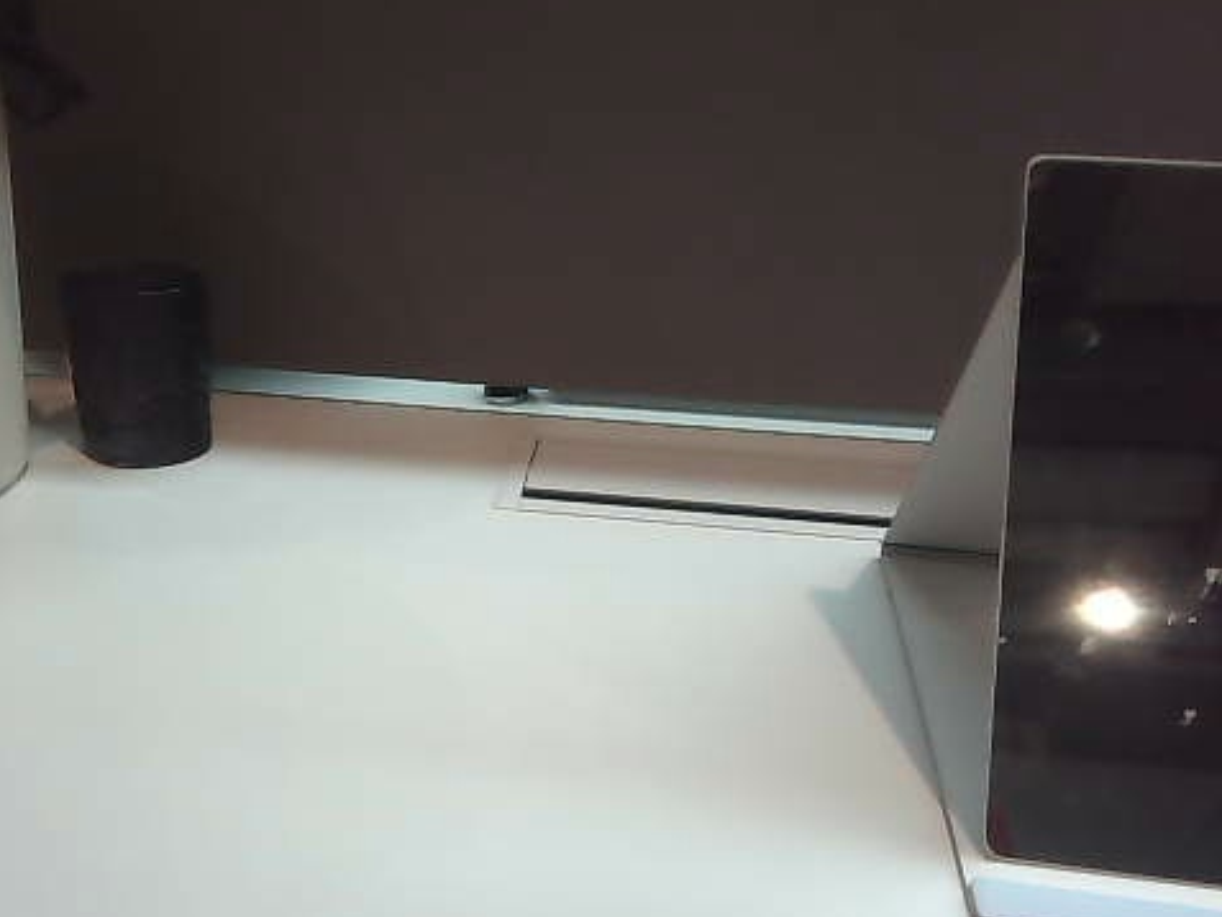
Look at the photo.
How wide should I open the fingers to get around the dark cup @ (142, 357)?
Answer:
Roughly 7.3cm.
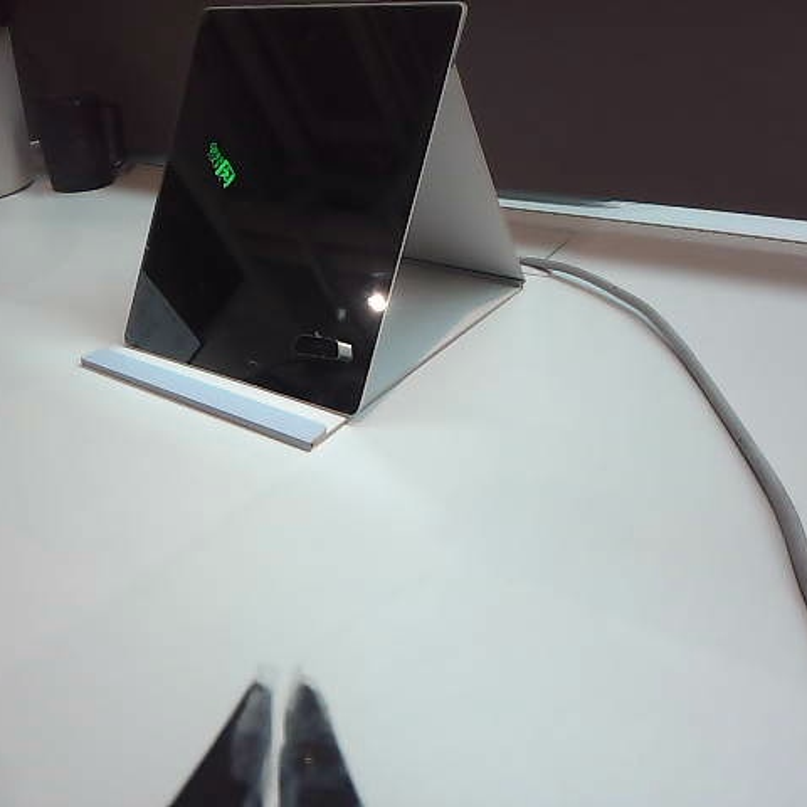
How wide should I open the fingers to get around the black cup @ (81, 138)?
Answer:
Roughly 9.0cm.
